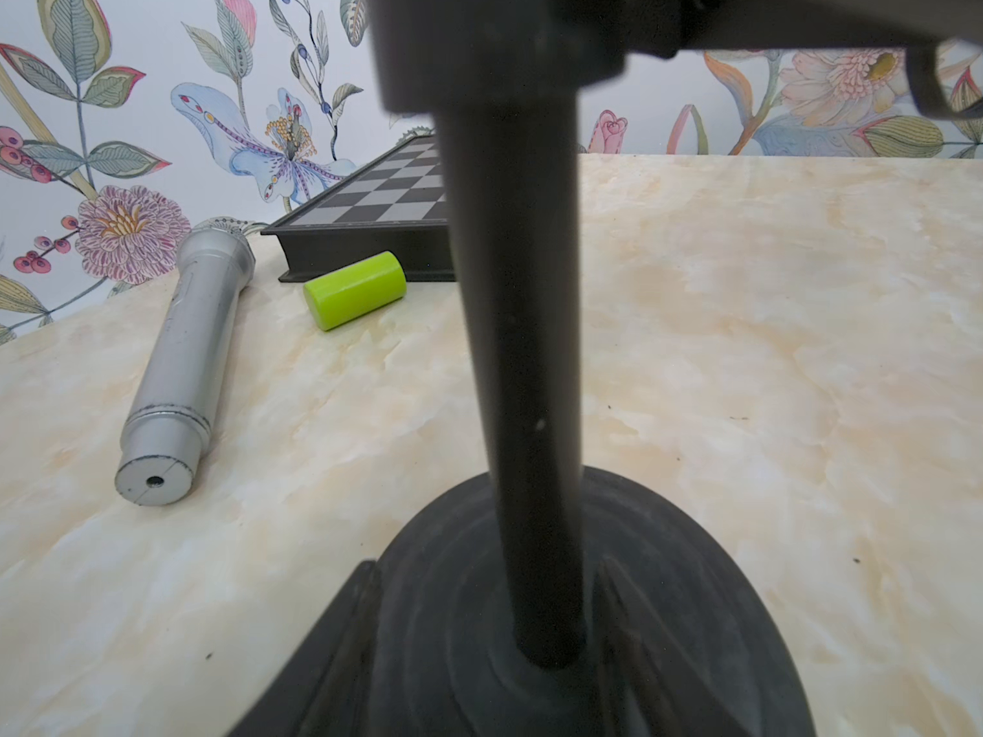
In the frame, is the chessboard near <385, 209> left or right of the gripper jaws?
left
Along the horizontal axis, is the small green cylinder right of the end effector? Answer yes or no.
no
